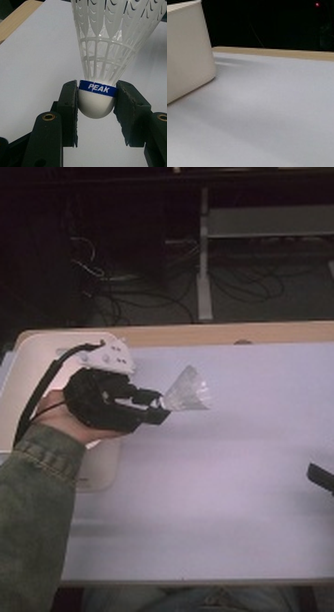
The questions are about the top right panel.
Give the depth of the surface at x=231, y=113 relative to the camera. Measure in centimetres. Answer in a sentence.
The camera's distance to the surface at x=231, y=113 comes out to 37.1 cm.

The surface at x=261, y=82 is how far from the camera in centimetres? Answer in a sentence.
From the look of it, the surface at x=261, y=82 is 45.4 cm from the camera.

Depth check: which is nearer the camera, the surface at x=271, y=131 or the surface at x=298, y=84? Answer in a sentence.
The nearer to the camera, of the surface at x=271, y=131 and the surface at x=298, y=84, is the surface at x=271, y=131.

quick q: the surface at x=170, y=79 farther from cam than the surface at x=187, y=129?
Yes.

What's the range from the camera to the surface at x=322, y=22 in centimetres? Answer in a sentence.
The camera's distance to the surface at x=322, y=22 comes out to 136.1 cm.

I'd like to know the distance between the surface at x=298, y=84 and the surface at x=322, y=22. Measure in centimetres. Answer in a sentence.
Taking depth into account, the surface at x=298, y=84 and the surface at x=322, y=22 are 103.5 cm apart.

